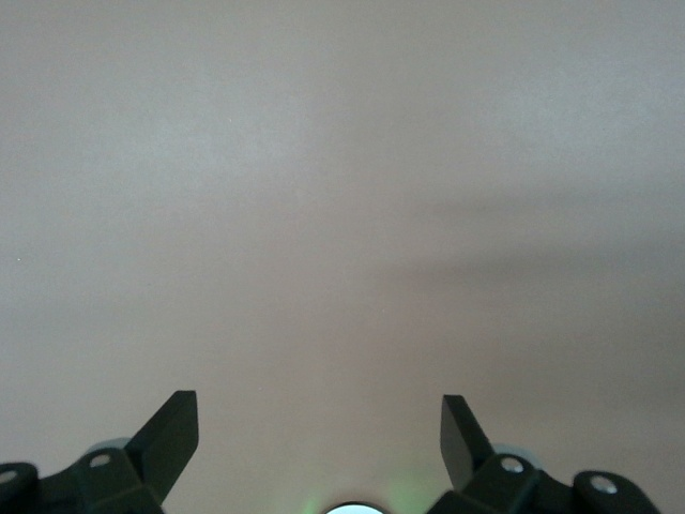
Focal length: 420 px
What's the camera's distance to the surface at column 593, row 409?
65 cm
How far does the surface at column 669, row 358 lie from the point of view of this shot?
63 cm
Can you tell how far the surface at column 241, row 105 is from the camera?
56 cm
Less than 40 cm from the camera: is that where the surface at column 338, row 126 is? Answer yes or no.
no
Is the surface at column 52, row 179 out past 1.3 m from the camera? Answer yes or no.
no
